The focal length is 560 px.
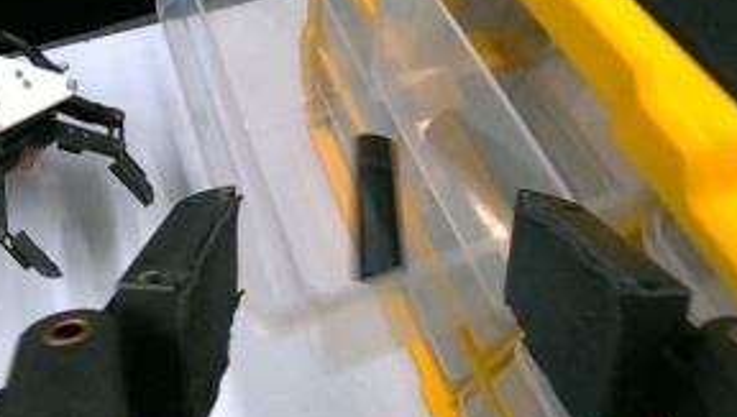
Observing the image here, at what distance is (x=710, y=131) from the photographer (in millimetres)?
118

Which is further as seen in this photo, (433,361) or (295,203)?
(295,203)

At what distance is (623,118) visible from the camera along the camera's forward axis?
131mm

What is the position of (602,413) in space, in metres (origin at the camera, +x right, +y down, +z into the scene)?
(0.031, 0.028, 0.079)

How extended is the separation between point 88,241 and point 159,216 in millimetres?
60

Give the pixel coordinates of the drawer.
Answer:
(290, 136)

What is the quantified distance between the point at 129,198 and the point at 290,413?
222mm

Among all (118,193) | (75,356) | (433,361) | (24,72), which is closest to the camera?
(75,356)

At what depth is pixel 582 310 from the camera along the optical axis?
0.08 meters

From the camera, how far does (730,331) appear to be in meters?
0.07

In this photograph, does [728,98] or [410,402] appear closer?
[728,98]

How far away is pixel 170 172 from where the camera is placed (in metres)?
0.47

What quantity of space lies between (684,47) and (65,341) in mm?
139

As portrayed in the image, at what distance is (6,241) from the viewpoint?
340 millimetres

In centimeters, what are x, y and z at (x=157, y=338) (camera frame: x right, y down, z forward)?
(-2.7, 1.7, 6.9)

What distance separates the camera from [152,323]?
6.8 cm

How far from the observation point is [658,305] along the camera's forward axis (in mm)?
73

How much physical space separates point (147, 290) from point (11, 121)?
0.31 metres
